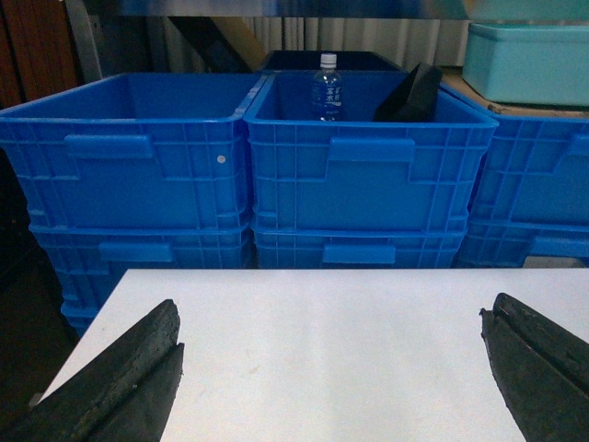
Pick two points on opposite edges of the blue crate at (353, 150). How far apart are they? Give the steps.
Actual size ≈ 29.3 cm
Endpoints: (253, 149), (484, 153)
Size in pixels = √((484 − 253)² + (153 − 149)²) = 231 px
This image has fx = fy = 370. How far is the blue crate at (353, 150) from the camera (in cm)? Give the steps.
Distance = focal length × actual size / size in pixels = 370 × 29.3 / 231 = 46.9 cm
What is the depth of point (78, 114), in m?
0.611
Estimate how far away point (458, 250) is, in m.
0.595
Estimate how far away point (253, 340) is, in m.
0.426
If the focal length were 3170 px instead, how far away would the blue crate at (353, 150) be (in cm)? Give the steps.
Distance = focal length × actual size / size in pixels = 3170 × 29.3 / 231 = 402.1 cm
